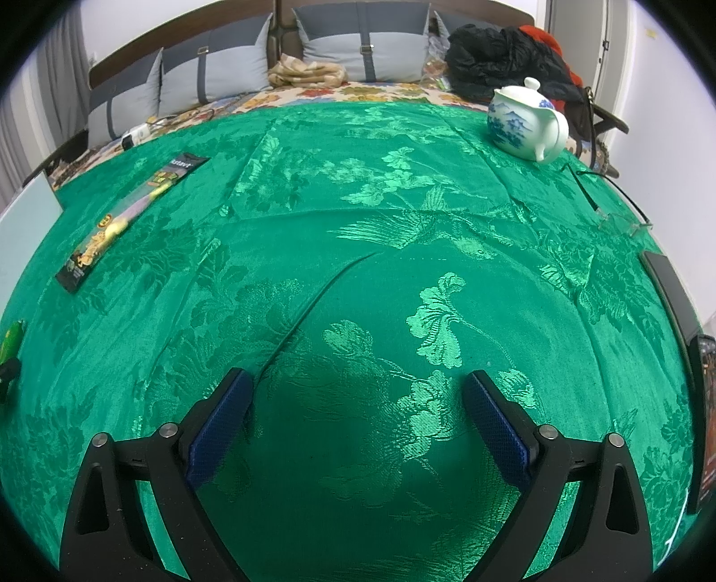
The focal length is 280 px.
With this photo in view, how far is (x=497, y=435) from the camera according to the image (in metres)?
0.08

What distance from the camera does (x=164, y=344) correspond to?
5.06 inches

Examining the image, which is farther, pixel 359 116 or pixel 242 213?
pixel 359 116

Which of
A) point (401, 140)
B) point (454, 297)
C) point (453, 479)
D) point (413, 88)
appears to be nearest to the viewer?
point (453, 479)

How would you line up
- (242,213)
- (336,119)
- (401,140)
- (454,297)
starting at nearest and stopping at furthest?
(454,297) < (242,213) < (401,140) < (336,119)

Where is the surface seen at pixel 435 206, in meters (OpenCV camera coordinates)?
(0.061, -0.069, 0.195)

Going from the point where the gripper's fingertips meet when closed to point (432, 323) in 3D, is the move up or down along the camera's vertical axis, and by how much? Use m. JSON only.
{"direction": "up", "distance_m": 0.023}

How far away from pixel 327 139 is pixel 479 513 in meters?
0.35

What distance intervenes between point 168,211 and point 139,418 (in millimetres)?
196

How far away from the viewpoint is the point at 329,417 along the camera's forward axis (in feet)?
0.36

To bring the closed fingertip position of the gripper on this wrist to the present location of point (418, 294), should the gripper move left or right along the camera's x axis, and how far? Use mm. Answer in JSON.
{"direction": "right", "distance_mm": 33}

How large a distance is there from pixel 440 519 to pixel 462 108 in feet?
3.18

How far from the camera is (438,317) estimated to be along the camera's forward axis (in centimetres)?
13.7

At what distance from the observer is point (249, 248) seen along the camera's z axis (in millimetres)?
171

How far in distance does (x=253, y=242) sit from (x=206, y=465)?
0.14 metres

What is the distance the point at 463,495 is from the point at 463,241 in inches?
5.86

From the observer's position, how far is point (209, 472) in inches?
2.64

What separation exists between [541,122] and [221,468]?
409 millimetres

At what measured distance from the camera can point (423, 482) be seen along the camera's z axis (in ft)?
0.30

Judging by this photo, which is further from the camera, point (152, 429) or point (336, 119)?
point (336, 119)

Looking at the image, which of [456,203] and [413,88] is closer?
[456,203]

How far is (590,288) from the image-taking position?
146mm

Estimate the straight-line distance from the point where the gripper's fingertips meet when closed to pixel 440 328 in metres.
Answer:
0.05

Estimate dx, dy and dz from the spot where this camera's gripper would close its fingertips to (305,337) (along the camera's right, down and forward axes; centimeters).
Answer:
(-2.5, -1.7, 0.3)

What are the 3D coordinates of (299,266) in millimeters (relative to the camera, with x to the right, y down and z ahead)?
(-32, -18, 159)

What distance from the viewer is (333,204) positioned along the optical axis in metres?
0.20

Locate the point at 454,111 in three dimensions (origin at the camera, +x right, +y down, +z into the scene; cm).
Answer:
(17.8, -33.1, 38.7)
